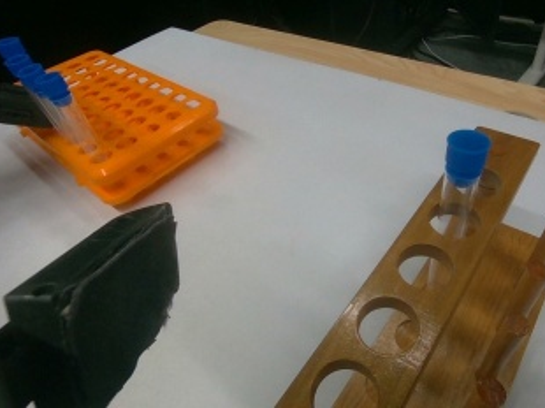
- What's the span of the blue cap located at (470, 143) along its longest direction? Round it. Write numbers in words.
- Two centimetres
- Depth of the orange rack located at (157, 127) from the viewer? Round it. Write numbers in words.
- Thirty-three centimetres
- Which sits further from the lens, the wooden test tube rack located at (454, 343) or the blue cap located at (470, 143)?
- The wooden test tube rack
